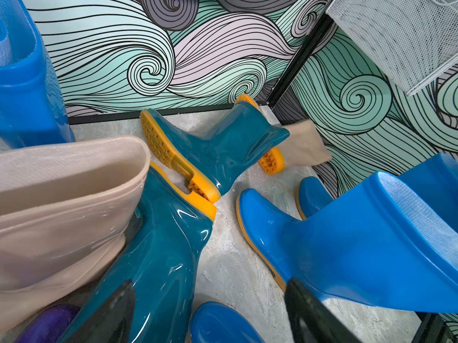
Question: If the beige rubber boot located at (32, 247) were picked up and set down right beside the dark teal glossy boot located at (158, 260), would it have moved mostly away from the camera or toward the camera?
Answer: away from the camera

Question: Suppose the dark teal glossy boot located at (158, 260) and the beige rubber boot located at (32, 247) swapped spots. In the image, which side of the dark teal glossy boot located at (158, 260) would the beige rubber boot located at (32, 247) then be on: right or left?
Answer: right

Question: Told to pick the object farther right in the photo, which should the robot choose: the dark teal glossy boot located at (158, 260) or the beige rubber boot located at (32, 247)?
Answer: the dark teal glossy boot

